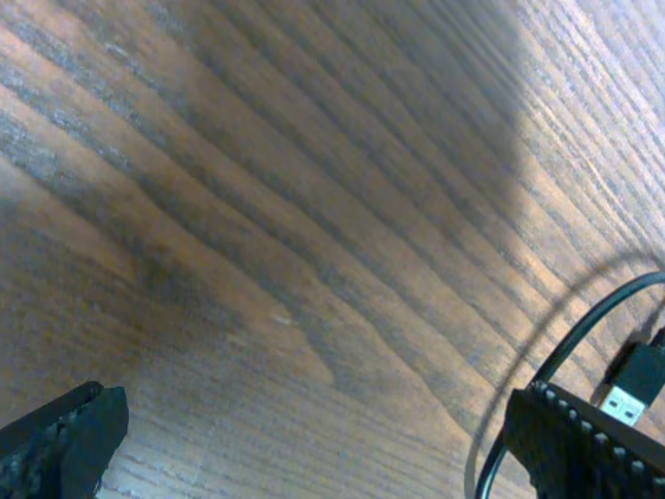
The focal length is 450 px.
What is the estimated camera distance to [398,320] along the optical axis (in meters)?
0.135

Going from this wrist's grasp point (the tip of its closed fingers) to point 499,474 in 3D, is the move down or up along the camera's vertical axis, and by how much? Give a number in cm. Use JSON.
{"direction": "down", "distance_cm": 4.8}

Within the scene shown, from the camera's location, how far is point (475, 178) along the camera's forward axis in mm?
138

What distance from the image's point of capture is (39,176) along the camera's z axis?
0.093 meters

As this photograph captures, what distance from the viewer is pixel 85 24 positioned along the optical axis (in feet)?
0.302

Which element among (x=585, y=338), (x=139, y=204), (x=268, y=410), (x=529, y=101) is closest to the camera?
(x=139, y=204)

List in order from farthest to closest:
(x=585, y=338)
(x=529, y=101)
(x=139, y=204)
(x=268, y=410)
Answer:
(x=585, y=338), (x=529, y=101), (x=268, y=410), (x=139, y=204)

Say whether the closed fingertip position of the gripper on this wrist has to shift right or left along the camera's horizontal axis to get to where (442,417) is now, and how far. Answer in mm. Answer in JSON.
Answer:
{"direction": "right", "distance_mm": 39}

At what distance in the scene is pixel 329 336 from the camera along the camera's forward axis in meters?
0.126

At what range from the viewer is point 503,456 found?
0.162 metres

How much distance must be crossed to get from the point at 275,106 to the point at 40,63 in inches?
1.97

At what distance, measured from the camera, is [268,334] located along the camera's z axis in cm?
11.9

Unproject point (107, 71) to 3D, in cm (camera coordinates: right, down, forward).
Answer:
(-4.8, -3.8, 9.5)

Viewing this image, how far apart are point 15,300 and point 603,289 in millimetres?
186

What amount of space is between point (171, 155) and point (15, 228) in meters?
0.036

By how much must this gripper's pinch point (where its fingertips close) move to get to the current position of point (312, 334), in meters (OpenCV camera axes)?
(-0.002, -0.010, 0.029)

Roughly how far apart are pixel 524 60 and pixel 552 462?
11.4cm

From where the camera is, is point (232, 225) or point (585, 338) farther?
point (585, 338)

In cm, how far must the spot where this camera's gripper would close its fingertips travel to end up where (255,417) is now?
3.3

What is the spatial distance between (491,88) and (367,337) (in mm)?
83

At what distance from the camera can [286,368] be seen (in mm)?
122

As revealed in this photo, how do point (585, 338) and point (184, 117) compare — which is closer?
point (184, 117)

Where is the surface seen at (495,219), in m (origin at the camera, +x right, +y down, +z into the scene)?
(0.051, -0.009, 0.144)

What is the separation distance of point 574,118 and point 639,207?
4.9cm

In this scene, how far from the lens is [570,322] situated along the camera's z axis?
16.5cm

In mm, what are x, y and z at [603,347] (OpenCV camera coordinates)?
(105, 38, 175)

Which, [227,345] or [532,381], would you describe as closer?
[227,345]
